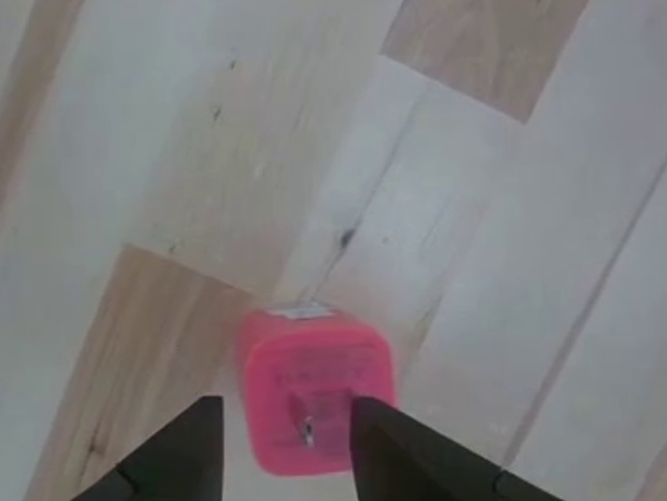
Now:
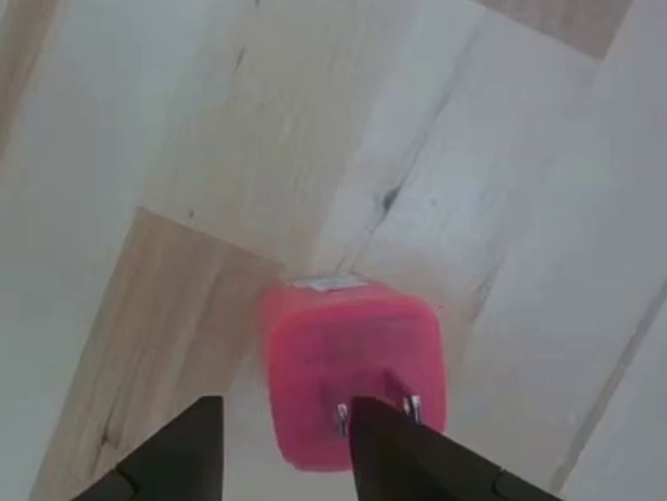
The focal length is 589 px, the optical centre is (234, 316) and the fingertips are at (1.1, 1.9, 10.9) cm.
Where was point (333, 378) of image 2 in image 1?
[301, 395]
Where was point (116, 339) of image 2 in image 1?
[104, 357]
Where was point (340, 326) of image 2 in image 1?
[308, 350]
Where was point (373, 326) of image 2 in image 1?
[336, 351]
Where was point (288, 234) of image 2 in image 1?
[258, 267]
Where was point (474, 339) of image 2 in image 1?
[421, 358]
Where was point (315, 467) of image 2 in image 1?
[288, 474]
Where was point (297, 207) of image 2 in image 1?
[266, 243]
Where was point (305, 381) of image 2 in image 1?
[277, 397]
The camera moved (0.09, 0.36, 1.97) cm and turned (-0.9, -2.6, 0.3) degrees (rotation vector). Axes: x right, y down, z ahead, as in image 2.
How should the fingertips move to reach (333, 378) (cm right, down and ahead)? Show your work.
Same point in image 1: (301, 395)
Lens distortion: small
Corrected for the turn = (301, 395) rotated by (0.9, 2.6, -0.3) degrees = (328, 386)
Disparity in y = 386 - 378 = 8 px, too small to triangulate
Estimated depth: about 11.0 cm
Right of the camera = (x - centre x) * depth / focal length = (333 - 234) * 11.0 / 589 = 1.8 cm
Down from the camera = (y - centre y) * depth / focal length = (378 - 316) * 11.0 / 589 = 1.2 cm
Offset = (right, down, depth) - fingertips = (1.8, 1.2, 11.0) - (1.1, 1.9, 10.9) = (0.7, -0.7, 0.1) cm
Would closing now pinch that exact spot? yes
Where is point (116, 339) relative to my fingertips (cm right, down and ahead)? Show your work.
Same point in image 1: (104, 357)
Lens distortion: small
Corrected for the turn = (104, 357) rotated by (0.9, 2.6, -0.3) degrees = (132, 348)
Disparity in x = 132 - 116 = 16 px
Pixels from centre = 132 - 234 = -102 px
Depth = (focal length * move right - pixels from centre * move ahead) / disparity = (589 * 0.09 - (-102) * 1.97) / 16 = (53.01 - (-200.94)) / 16 = 253.95 / 16 = 15.9 cm
Right of the camera = (x - centre x) * depth / focal length = (116 - 234) * 15.9 / 589 = -3.2 cm
Down from the camera = (y - centre y) * depth / focal length = (339 - 316) * 15.9 / 589 = 0.6 cm
Offset = (right, down, depth) - fingertips = (-3.2, 0.6, 15.9) - (1.1, 1.9, 10.9) = (-4.3, -1.3, 5.0) cm
Would closing now pinch that exact spot? no
